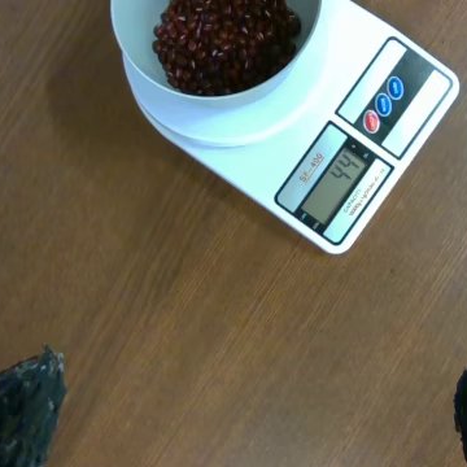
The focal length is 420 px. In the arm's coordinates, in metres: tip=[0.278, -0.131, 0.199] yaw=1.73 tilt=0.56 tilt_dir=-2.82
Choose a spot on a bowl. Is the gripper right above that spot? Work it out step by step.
Bowl: pixel (131, 34)
Where the gripper would land: (295, 310)
Offset right in the picture ≈ -0.096 m
Offset up in the picture ≈ 0.167 m
Picture right, in the arm's axes = (cos(yaw), sin(yaw)) = (cos(1.73), sin(1.73)) = (-0.159, 0.987)
Picture up, in the arm's axes = (-sin(yaw), cos(yaw)) = (-0.987, -0.159)
Move = offset right * picture right + offset up * picture up = -0.096 * (-0.159, 0.987) + 0.167 * (-0.987, -0.159) = (-0.150, -0.121) m
Target = tip + move = (0.278, -0.131) + (-0.150, -0.121) = (0.128, -0.252) m
Distance to move = sqrt((-0.150)^2 + (-0.121)^2) = 0.193 m
Lined up (within 0.02 m)? 0.193 >= 0.02, so no
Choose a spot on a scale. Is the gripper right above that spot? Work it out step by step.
Scale: pixel (313, 148)
Where the gripper would land: (295, 310)
Offset right in the picture ≈ 0.013 m
Offset up in the picture ≈ 0.110 m
Picture right, in the arm's axes = (cos(yaw), sin(yaw)) = (cos(1.73), sin(1.73)) = (-0.159, 0.987)
Picture up, in the arm's axes = (-sin(yaw), cos(yaw)) = (-0.987, -0.159)
Move = offset right * picture right + offset up * picture up = 0.013 * (-0.159, 0.987) + 0.110 * (-0.987, -0.159) = (-0.111, -0.005) m
Target = tip + move = (0.278, -0.131) + (-0.111, -0.005) = (0.167, -0.136) m
Distance to move = sqrt((-0.111)^2 + (-0.005)^2) = 0.111 m
Lined up (within 0.02 m)? 0.111 >= 0.02, so no
